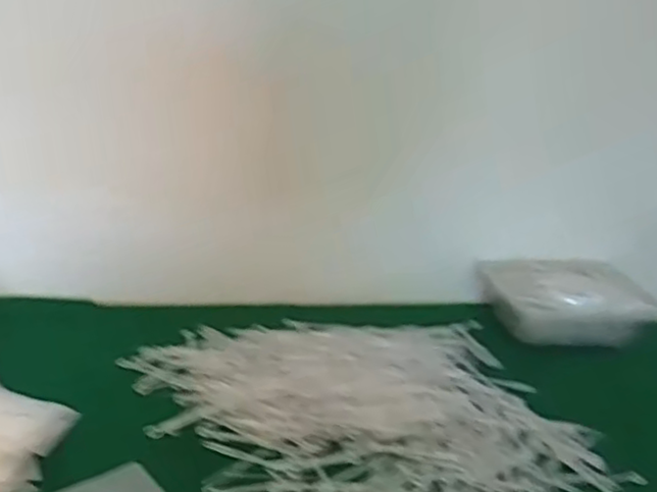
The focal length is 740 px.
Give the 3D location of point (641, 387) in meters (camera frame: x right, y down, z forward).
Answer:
(0.355, 0.168, 0.901)

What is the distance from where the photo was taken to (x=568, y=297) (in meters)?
0.863

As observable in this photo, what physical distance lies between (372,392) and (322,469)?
4.14 inches

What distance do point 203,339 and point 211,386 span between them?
0.087m

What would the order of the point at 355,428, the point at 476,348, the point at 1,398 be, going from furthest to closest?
the point at 476,348, the point at 355,428, the point at 1,398

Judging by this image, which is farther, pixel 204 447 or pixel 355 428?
pixel 355 428

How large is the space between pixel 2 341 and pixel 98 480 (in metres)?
0.211

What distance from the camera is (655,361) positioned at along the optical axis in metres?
0.899

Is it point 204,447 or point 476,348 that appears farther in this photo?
point 476,348

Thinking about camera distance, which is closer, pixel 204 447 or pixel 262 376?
pixel 204 447

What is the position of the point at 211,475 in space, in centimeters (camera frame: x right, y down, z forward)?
(-9.7, 19.2, 59.2)

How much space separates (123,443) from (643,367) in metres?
0.606

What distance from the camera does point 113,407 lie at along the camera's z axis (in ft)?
2.162

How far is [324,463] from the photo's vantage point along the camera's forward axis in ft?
2.072

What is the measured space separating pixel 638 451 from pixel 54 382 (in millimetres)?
671

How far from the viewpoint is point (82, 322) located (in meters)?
0.766

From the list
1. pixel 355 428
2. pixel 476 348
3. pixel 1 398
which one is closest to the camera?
pixel 1 398

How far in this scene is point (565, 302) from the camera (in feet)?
2.839

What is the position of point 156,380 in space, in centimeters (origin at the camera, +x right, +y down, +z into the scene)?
(-17.0, 13.3, 70.8)

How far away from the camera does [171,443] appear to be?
612 mm

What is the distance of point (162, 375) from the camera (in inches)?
28.23

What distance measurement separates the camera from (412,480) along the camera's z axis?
629mm

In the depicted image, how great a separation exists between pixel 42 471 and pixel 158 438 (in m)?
0.107
